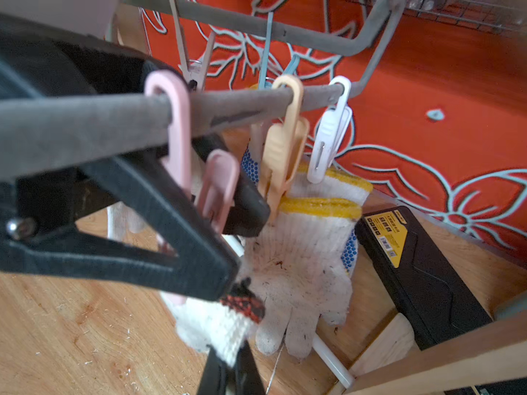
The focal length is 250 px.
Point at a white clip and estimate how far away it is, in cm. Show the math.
Location: (330, 137)
Endpoints: (315, 183), (348, 78)
Span in pixels = sqrt((348 - 315)**2 + (183 - 78)**2) = 110 px
Real span ~ 7.2 cm
Distance = focal length * real span / span in pixels = 250 * 7.2 / 110 = 16.4 cm
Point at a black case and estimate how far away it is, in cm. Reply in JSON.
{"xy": [436, 295], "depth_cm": 31.0}
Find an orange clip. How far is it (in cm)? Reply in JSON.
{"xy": [281, 151], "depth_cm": 13.1}
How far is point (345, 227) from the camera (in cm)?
17.9
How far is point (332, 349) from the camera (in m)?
0.302
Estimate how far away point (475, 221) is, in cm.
38.6
